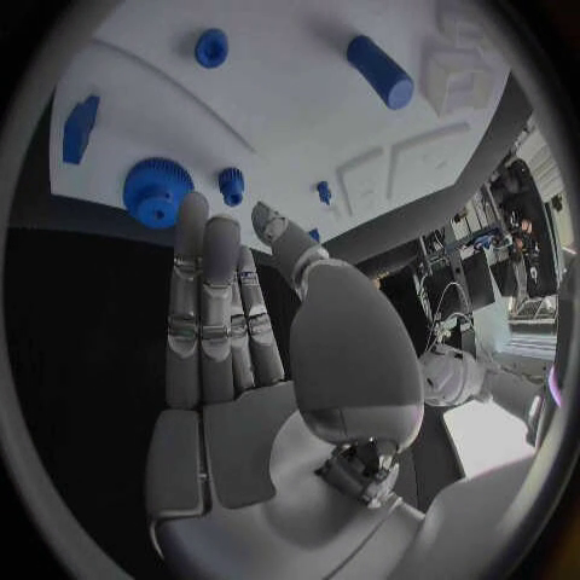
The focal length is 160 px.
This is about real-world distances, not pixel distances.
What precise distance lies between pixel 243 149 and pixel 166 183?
6.0 centimetres

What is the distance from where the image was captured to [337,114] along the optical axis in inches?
3.44

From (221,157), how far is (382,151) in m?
0.151

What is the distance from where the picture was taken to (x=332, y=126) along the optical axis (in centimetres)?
9.7

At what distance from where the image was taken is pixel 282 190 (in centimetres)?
15.8

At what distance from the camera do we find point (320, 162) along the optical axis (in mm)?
133

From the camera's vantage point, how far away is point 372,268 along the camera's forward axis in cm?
122.6

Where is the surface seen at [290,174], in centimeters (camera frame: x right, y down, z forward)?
(0.5, -8.7, 14.0)

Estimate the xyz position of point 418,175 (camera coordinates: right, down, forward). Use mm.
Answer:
(186, -128, 161)

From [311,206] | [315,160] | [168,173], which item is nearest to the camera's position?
[168,173]

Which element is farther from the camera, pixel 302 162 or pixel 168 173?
pixel 302 162

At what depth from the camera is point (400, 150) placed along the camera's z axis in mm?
122

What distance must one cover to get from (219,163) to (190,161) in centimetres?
2.3

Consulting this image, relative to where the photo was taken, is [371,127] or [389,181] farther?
[389,181]

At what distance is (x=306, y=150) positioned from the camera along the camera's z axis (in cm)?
11.7

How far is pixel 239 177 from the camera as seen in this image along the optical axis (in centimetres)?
11.8

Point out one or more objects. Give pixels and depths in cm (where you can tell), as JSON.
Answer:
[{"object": "blue gear", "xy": [155, 192], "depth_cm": 8.6}, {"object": "small blue peg", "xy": [231, 184], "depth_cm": 11.3}, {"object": "blue cylinder", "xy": [382, 71]}]

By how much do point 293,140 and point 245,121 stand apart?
3.9 cm
